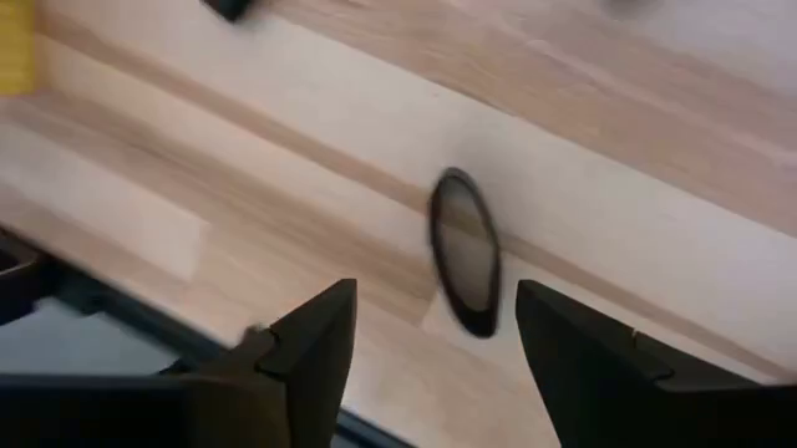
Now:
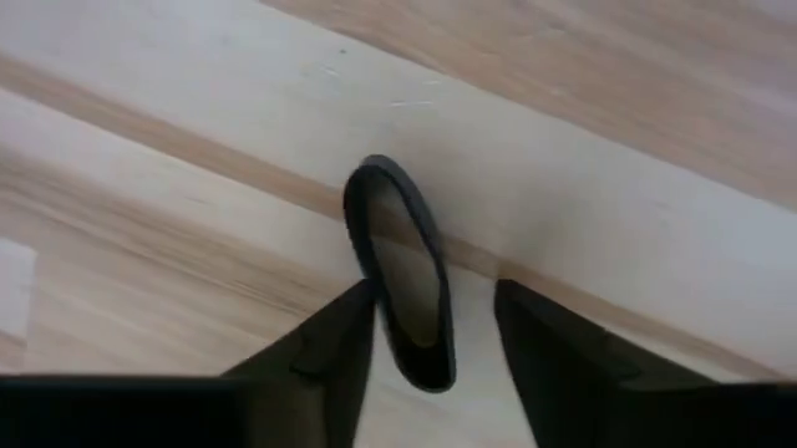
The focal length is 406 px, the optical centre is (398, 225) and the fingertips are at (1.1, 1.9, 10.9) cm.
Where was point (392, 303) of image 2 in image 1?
[452, 278]
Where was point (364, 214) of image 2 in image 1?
[438, 208]
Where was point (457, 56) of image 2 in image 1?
[518, 102]
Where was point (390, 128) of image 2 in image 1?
[464, 149]
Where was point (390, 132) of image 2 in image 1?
[464, 152]
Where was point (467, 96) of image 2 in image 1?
[524, 130]
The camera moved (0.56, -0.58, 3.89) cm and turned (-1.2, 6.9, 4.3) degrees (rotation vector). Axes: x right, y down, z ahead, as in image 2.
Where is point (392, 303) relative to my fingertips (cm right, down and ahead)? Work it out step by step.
Match in image 1: (452, 278)
Lens distortion: small
Corrected for the turn = (452, 278) rotated by (1.2, -6.9, -4.3) degrees = (406, 267)
Shift in y = 267 - 303 = -36 px
Pixels from centre = 267 - 225 = 42 px
Depth = (focal length * move down - pixels from centre * move ahead) / shift = (406 * (-0.58) - 42 * 3.89) / (-36) = (-235.48 - 163.38) / (-36) = -398.86 / (-36) = 11.1 cm
Right of the camera = (x - centre x) * depth / focal length = (392 - 398) * 11.1 / 406 = -0.2 cm
Down from the camera = (y - centre y) * depth / focal length = (303 - 225) * 11.1 / 406 = 2.1 cm
From the fingertips = (right, down, depth) - fingertips = (-0.2, 2.1, 11.1) - (1.1, 1.9, 10.9) = (-1.3, 0.2, 0.2) cm
Is that point where the fingertips would close? yes
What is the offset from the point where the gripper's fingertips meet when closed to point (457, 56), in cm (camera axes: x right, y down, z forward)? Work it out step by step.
Match in image 1: (518, 102)
Lens distortion: small
Corrected for the turn = (518, 102) rotated by (1.2, -6.9, -4.3) degrees = (458, 89)
Shift in y = 89 - 56 = 33 px
Pixels from centre = 89 - 225 = -136 px
Depth = (focal length * move down - pixels from centre * move ahead) / shift = (406 * (-0.58) - (-136) * 3.89) / 33 = (-235.48 - (-529.04)) / 33 = 293.56 / 33 = 8.9 cm
Right of the camera = (x - centre x) * depth / focal length = (457 - 398) * 8.9 / 406 = 1.3 cm
Down from the camera = (y - centre y) * depth / focal length = (56 - 225) * 8.9 / 406 = -3.7 cm
From the fingertips = (right, down, depth) - fingertips = (1.3, -3.7, 8.9) - (1.1, 1.9, 10.9) = (0.2, -5.6, -2.0) cm
Is that point where the fingertips would close? no
